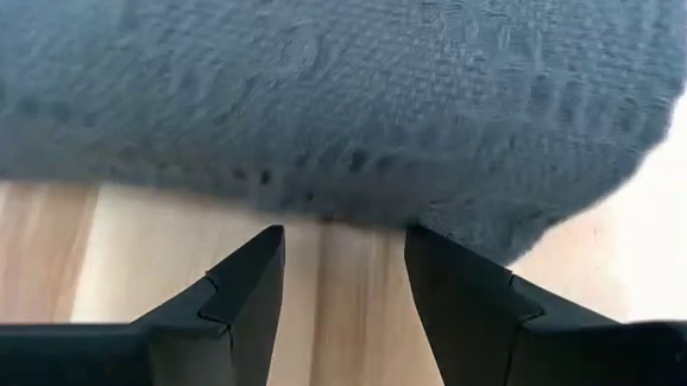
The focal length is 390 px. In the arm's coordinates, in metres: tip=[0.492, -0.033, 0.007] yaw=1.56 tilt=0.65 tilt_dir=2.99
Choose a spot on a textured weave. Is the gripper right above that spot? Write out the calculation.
Textured weave: pixel (441, 94)
Where the gripper would land: (344, 247)
Error right in the picture ~ 0.010 m
Error up in the picture ~ 0.023 m
Picture right, in the arm's axes = (cos(yaw), sin(yaw)) = (cos(1.56), sin(1.56)) = (0.011, 1.000)
Picture up, in the arm's axes = (-sin(yaw), cos(yaw)) = (-1.000, 0.011)
Move = error right * picture right + error up * picture up = 0.010 * (0.011, 1.000) + 0.023 * (-1.000, 0.011) = (-0.023, 0.010) m
New position = tip + move = (0.492, -0.033) + (-0.023, 0.010) = (0.469, -0.023) m
Length of the move = sqrt((-0.023)**2 + 0.010**2) = 0.025 m
Lined up (within 0.02 m)? 0.025 >= 0.02, so no
